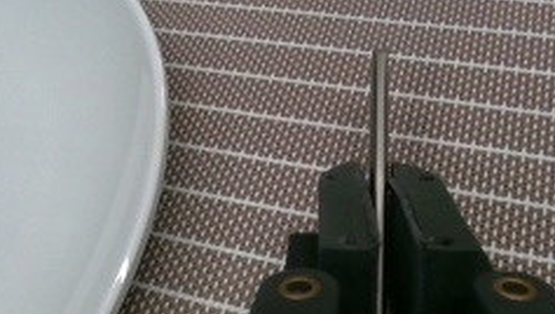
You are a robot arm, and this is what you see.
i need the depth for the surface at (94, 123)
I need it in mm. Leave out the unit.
142
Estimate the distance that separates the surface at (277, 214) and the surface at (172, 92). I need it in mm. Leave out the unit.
52
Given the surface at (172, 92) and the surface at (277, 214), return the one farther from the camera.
surface at (172, 92)
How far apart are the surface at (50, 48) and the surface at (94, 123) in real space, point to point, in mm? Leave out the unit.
36
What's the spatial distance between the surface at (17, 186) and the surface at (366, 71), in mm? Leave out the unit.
98
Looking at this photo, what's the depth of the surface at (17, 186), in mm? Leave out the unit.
141
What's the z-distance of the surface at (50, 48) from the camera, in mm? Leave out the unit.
161
